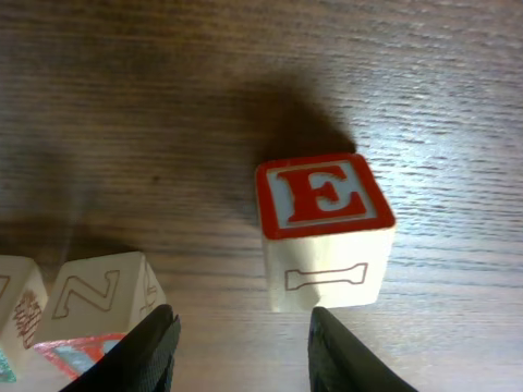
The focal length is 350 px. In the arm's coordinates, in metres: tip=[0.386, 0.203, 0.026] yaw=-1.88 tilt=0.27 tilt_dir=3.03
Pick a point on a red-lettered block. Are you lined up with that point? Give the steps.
Red-lettered block: pixel (326, 216)
Going straight down, the gripper lands at: (234, 235)
Gap right in the picture ≈ 0.021 m
Gap up in the picture ≈ 0.029 m
Picture right, in the arm's axes = (cos(yaw), sin(yaw)) = (cos(-1.88), sin(-1.88)) = (-0.304, -0.953)
Picture up, in the arm's axes = (-sin(yaw), cos(yaw)) = (0.953, -0.304)
Move = gap right · picture right + gap up · picture up = 0.021 · (-0.304, -0.953) + 0.029 · (0.953, -0.304) = (0.021, -0.029) m
New position = tip + move = (0.386, 0.203) + (0.021, -0.029) = (0.407, 0.174) m
Length of the move = √(0.021² + (-0.029)²) = 0.036 m
Lined up (within 0.02 m)? 0.036 ≥ 0.02, so no
